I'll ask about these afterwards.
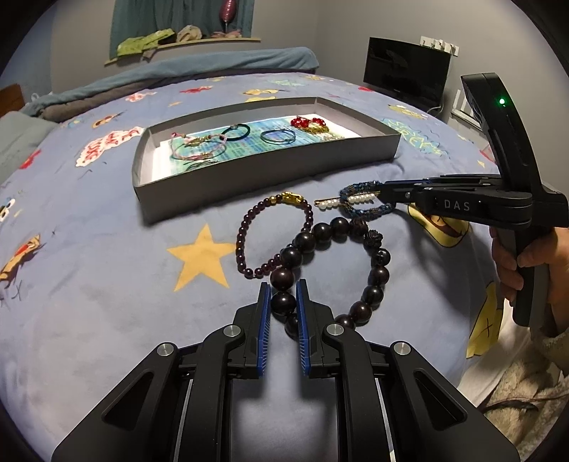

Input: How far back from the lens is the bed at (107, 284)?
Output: 4.4 inches.
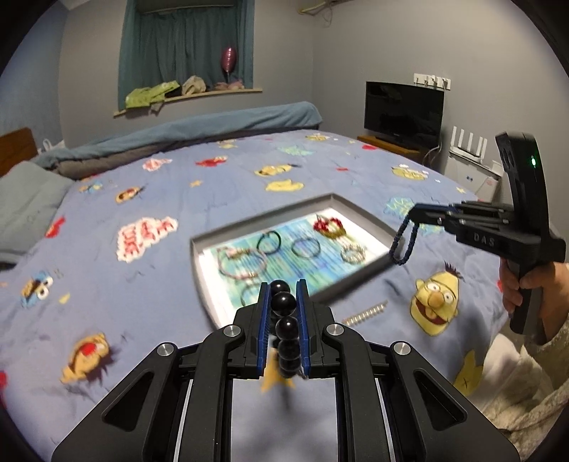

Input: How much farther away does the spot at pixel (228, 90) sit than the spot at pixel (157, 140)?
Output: 39.8 inches.
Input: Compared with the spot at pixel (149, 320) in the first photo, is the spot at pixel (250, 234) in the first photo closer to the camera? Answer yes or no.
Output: No.
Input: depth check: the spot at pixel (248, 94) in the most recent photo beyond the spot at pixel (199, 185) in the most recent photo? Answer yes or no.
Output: Yes.
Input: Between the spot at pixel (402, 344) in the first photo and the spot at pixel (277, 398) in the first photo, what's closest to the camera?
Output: The spot at pixel (402, 344) in the first photo.
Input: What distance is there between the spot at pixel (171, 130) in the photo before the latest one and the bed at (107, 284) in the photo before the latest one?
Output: 9.6 inches.
